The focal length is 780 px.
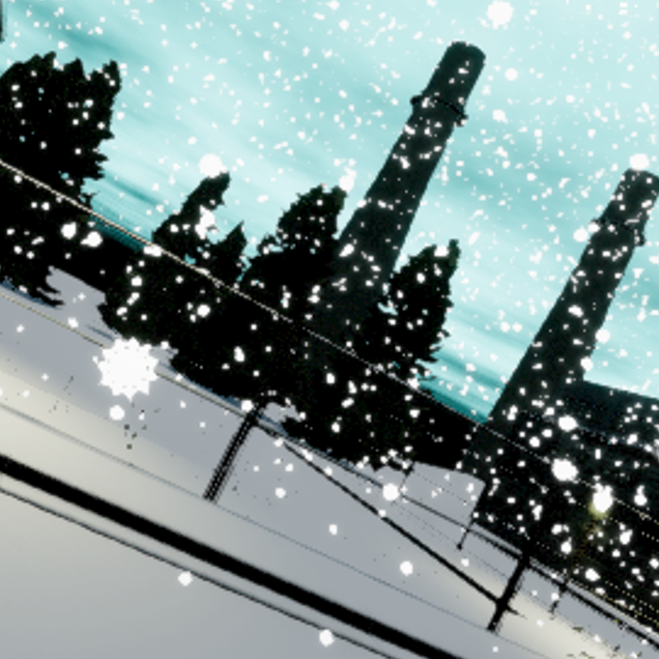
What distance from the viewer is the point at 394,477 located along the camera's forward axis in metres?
64.4

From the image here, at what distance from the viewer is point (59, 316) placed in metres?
39.5

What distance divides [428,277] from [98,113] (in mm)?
22020

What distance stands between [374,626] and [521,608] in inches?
411

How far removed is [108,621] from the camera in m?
6.26

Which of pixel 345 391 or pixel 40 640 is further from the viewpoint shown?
pixel 345 391

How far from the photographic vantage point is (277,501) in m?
16.5

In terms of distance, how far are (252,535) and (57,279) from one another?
202ft

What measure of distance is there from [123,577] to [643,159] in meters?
6.43

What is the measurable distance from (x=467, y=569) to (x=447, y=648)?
11.2 meters

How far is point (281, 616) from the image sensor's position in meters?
9.14

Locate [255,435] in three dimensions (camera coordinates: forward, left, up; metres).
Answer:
(29.57, 3.01, -3.94)

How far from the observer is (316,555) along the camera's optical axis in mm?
12267

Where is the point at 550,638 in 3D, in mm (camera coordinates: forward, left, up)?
(17333, -4305, -6246)

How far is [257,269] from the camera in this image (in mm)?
44421

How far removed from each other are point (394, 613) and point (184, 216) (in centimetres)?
3423

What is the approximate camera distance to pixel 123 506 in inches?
344

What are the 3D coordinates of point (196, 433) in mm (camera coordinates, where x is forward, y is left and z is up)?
(20612, 3655, -2721)

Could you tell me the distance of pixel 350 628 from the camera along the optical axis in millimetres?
9970
